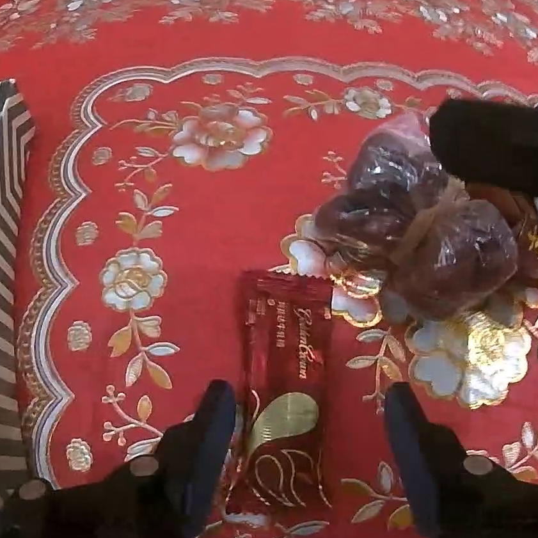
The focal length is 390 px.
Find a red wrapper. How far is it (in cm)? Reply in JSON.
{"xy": [288, 318], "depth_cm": 14.3}
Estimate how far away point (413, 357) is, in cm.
14.8
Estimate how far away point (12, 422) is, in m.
0.106
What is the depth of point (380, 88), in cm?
20.9
